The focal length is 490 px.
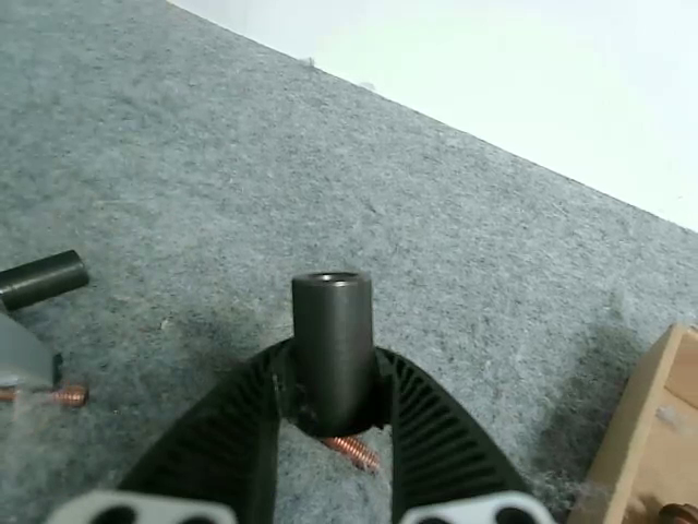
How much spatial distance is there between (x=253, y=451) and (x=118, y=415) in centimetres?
13.1

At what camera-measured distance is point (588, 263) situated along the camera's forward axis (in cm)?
33.9

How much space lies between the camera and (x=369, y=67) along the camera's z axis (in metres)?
0.44

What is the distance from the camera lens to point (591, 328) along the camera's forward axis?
0.959 ft

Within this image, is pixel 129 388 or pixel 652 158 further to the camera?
pixel 652 158

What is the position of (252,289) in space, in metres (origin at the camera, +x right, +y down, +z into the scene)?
(-0.056, 0.014, 0.251)

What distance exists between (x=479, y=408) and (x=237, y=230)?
16.0 centimetres

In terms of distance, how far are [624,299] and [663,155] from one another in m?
0.14

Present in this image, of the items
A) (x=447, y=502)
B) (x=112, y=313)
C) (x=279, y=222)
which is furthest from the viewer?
(x=279, y=222)

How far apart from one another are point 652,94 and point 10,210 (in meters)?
0.42

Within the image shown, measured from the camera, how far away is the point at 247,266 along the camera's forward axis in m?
0.26

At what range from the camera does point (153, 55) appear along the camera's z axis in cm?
40.1

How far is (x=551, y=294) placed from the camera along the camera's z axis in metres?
0.31

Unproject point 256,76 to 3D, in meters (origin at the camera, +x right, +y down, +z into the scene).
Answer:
(-0.089, -0.157, 0.416)

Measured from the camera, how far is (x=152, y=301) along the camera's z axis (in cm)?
23.2

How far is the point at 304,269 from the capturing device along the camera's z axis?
0.883 feet

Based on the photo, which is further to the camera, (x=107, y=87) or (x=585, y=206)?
(x=585, y=206)

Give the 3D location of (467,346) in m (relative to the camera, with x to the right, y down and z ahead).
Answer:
(0.055, 0.044, 0.258)

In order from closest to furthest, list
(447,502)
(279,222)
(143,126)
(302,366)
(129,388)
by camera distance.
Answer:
(447,502) → (302,366) → (129,388) → (279,222) → (143,126)

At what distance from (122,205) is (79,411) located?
0.403 feet

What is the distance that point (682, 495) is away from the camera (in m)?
0.22

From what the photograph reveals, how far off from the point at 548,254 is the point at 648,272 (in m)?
0.08
